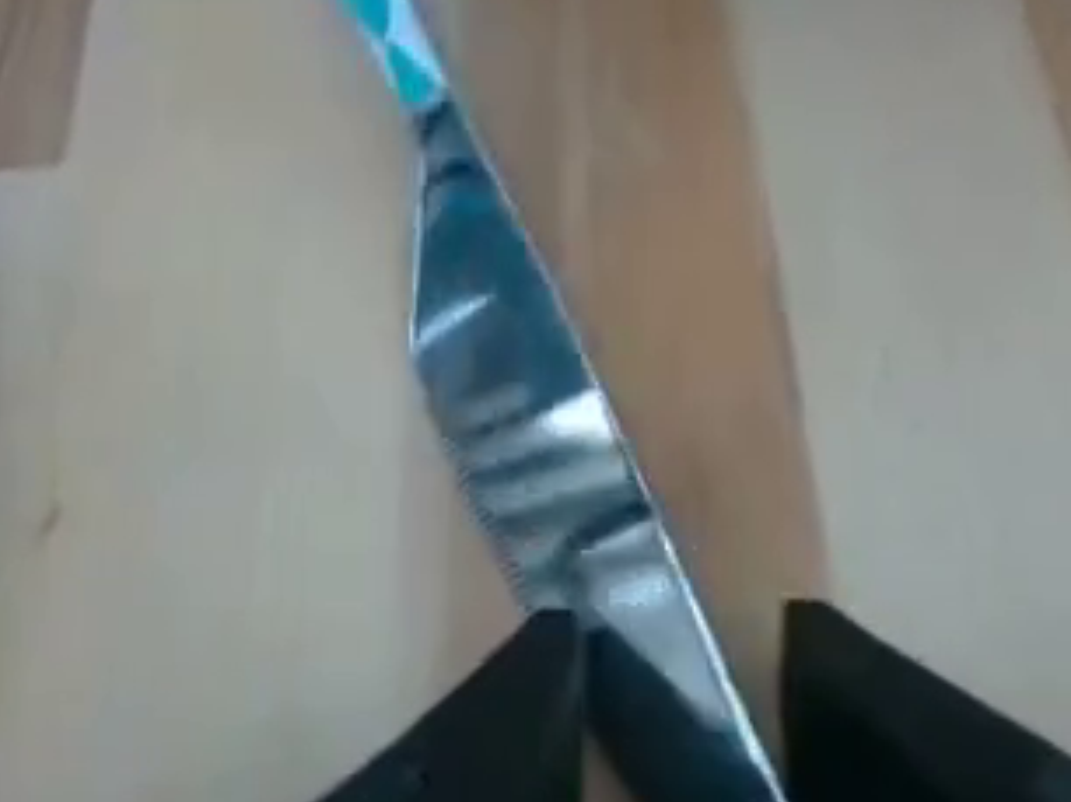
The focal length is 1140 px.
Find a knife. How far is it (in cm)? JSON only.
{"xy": [561, 502], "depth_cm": 10.3}
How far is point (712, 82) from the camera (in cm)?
13.1
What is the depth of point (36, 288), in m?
0.131
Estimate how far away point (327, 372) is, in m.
0.116
